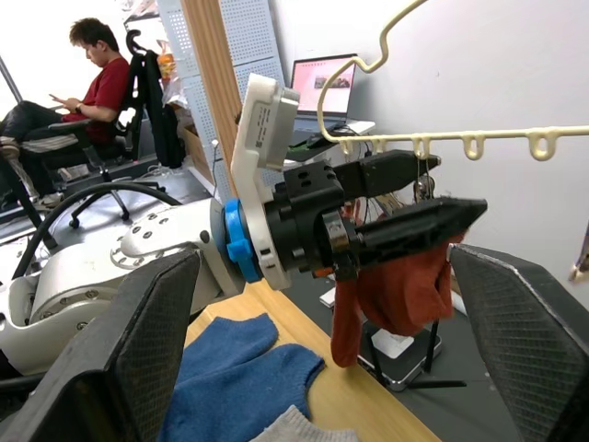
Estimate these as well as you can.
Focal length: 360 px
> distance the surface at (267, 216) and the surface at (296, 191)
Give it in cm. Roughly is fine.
2 cm.
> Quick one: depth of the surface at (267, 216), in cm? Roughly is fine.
20 cm.
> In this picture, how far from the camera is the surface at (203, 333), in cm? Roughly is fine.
47 cm.
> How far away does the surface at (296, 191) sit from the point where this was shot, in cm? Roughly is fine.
19 cm.
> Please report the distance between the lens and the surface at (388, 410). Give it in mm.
348 mm.
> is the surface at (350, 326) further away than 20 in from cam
No.
